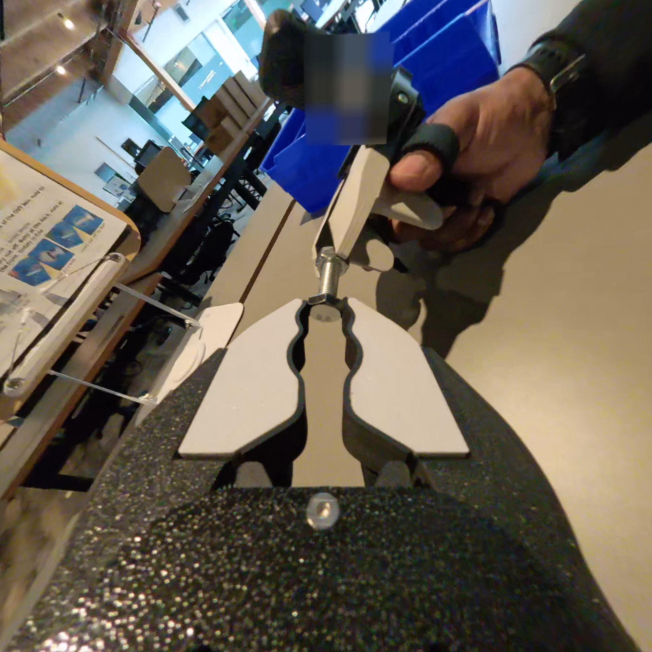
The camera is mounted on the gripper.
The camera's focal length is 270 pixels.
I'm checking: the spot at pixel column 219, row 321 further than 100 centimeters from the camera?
No
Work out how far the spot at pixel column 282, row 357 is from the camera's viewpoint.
9.1 centimeters
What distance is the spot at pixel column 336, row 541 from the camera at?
4.6 centimeters
